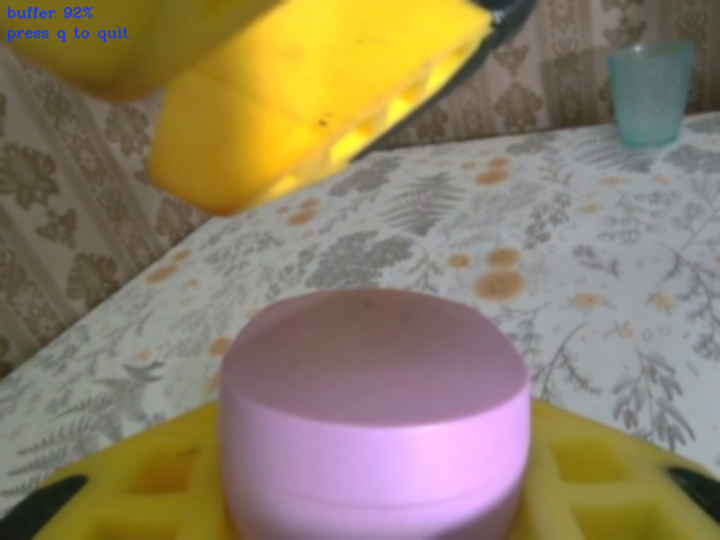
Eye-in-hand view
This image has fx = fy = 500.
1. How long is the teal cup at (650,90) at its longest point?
around 0.111 m
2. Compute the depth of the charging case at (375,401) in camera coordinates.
around 0.049 m
